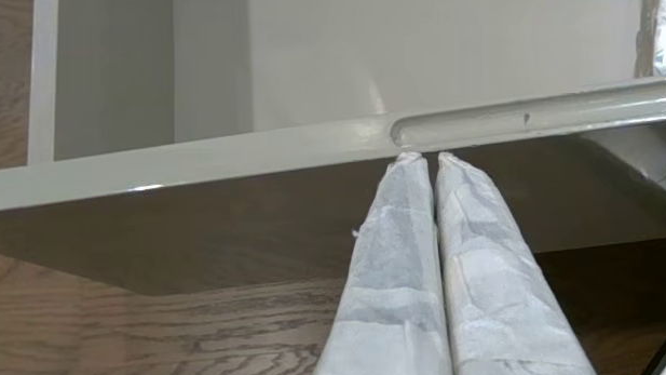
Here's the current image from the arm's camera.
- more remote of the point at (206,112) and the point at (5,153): the point at (5,153)
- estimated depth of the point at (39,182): 31.1 centimeters
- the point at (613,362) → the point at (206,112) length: 52.8 centimeters
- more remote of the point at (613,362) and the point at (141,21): the point at (613,362)
